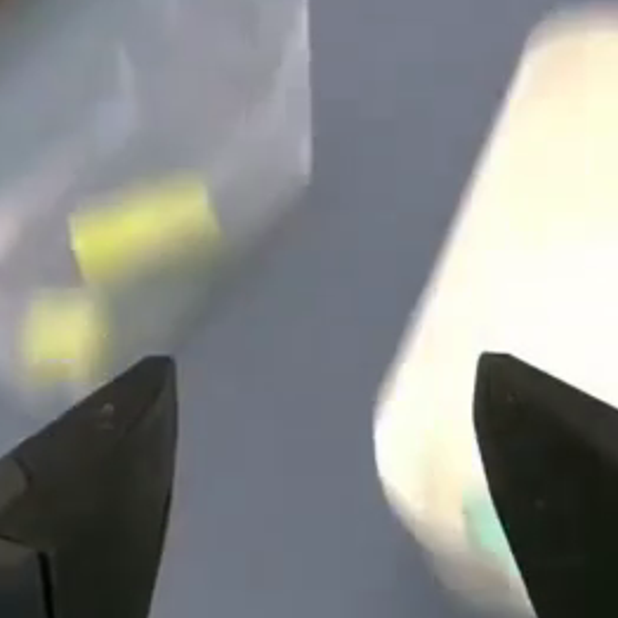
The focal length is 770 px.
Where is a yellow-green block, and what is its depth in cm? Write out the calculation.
Position in the image: (147, 227)
Edges: (74, 250), (214, 206)
Size in pixels = sqrt((214 - 74)**2 + (250 - 206)**2) = 147 px
Real size ~ 6.2 cm
Depth = focal length * real size / size in pixels = 770 * 6.2 / 147 = 32.5 cm
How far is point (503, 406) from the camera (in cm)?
9.4
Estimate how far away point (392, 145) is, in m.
0.364
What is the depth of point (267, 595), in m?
0.250
